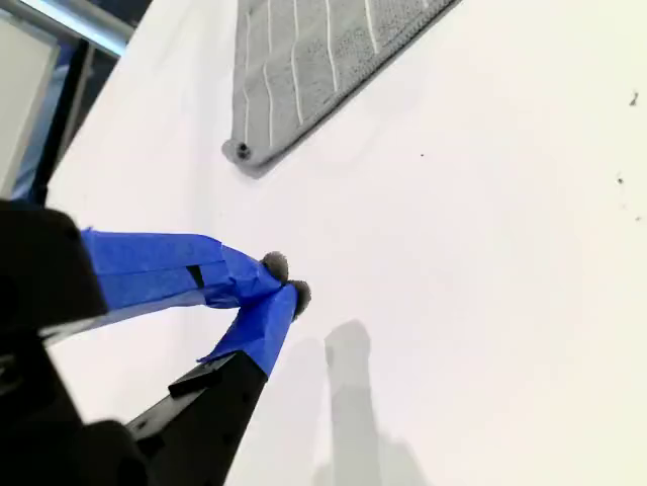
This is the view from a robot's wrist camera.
Operator: Quick sanity check: the surface at (490, 179) more than 70 mm out from the camera?
Robot: yes
Operator: In this picture, how far from the camera is the surface at (274, 112)?
Robot: approx. 248 mm
Operator: depth check: the surface at (554, 432) beyond the surface at (110, 21)?
Robot: no
Operator: Camera distance of the surface at (257, 409)?
Robot: approx. 179 mm
Operator: Tell me which of the surface at (333, 239) and the surface at (552, 26) is more distant from the lens.
Robot: the surface at (333, 239)
Operator: What distance is there between the surface at (333, 239) and the surface at (257, 409)?
Robot: approx. 73 mm
